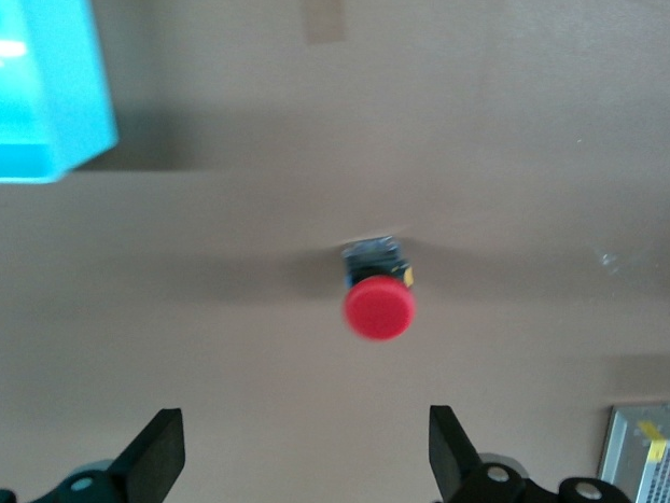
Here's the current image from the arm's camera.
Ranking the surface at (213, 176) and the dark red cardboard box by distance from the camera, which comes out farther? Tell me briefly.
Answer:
I can't spot any dark red cardboard box.
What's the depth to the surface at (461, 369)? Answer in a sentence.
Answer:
In this image, the depth of the surface at (461, 369) is roughly 332 mm.
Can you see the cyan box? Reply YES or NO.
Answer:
YES
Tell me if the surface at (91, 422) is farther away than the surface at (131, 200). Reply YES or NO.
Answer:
YES
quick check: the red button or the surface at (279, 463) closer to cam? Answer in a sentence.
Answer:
The red button and the surface at (279, 463) differ in depth, and the closer of them is the red button.
